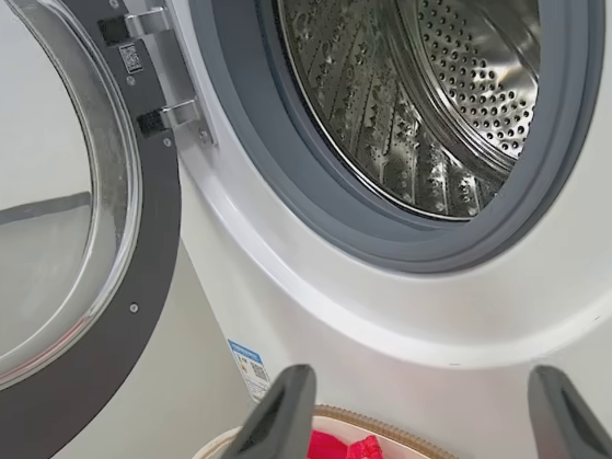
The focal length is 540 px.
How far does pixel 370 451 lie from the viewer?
464mm

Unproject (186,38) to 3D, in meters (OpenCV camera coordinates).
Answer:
(-0.101, -0.165, 0.515)

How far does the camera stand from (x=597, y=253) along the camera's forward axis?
30.4cm

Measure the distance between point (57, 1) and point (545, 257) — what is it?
412mm

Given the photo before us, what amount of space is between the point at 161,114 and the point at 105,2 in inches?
3.72

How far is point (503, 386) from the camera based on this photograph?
0.386 metres

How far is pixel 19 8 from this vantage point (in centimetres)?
45.0

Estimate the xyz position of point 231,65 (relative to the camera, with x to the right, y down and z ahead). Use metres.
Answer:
(-0.061, -0.139, 0.496)

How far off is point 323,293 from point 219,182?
15.6 cm

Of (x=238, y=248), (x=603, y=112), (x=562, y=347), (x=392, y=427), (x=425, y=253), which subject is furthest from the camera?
(x=238, y=248)

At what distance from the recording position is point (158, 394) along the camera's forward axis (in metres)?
0.849

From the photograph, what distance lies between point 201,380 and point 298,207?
18.53 inches

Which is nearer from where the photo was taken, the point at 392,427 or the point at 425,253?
the point at 425,253

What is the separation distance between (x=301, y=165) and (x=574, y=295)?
0.280m

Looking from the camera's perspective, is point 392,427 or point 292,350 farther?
point 292,350

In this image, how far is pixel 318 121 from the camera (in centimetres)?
55.1

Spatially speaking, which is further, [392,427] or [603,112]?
[392,427]

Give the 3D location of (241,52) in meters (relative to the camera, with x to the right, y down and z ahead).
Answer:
(-0.053, -0.152, 0.502)

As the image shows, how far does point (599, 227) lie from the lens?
298 mm

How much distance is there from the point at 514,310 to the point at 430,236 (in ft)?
0.285

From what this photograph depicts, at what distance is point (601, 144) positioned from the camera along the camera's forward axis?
27.9cm

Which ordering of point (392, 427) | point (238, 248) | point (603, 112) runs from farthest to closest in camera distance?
point (238, 248), point (392, 427), point (603, 112)

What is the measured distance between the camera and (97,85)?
49.0 cm
